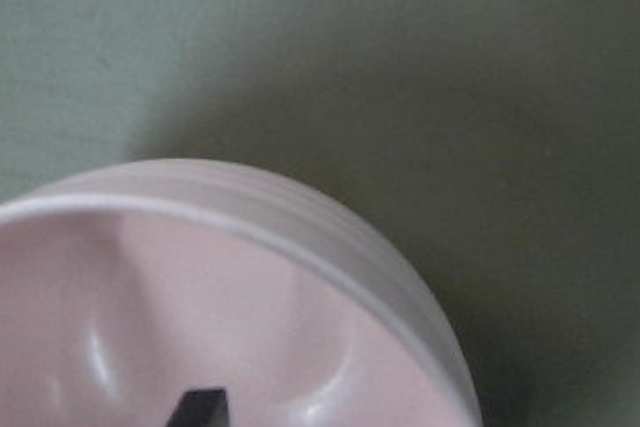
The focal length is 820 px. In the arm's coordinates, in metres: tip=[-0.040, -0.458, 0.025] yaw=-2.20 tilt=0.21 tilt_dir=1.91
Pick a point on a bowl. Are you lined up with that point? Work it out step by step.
Bowl: pixel (108, 336)
Going straight down, the gripper lands at: (473, 403)
Error right in the picture ≈ -0.090 m
Error up in the picture ≈ -0.006 m, ignoring height (the point only appears above the landing spot because of the viewpoint)
Picture right, in the arm's axes = (cos(yaw), sin(yaw)) = (cos(-2.20), sin(-2.20)) = (-0.589, -0.808)
Picture up, in the arm's axes = (-sin(yaw), cos(yaw)) = (0.808, -0.589)
Move = error right * picture right + error up * picture up = -0.090 * (-0.589, -0.808) + (-0.006) * (0.808, -0.589) = (0.048, 0.076) m
Goal = tip + move = (-0.040, -0.458) + (0.048, 0.076) = (0.008, -0.382) m
Length of the move = sqrt(0.048^2 + 0.076^2) = 0.090 m
Lined up (within 0.02 m)? 0.090 >= 0.02, so no
